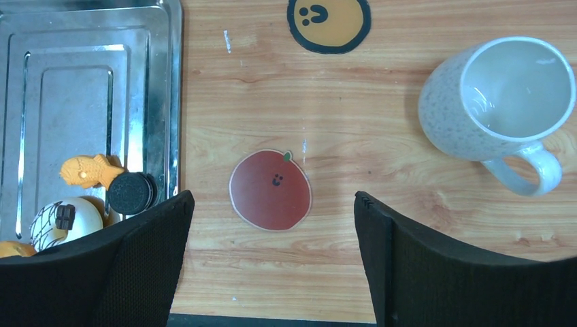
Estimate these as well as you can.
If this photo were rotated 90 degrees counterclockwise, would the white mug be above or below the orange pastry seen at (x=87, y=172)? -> Above
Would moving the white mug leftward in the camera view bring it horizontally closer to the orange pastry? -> Yes
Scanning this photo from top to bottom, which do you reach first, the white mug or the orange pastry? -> The white mug
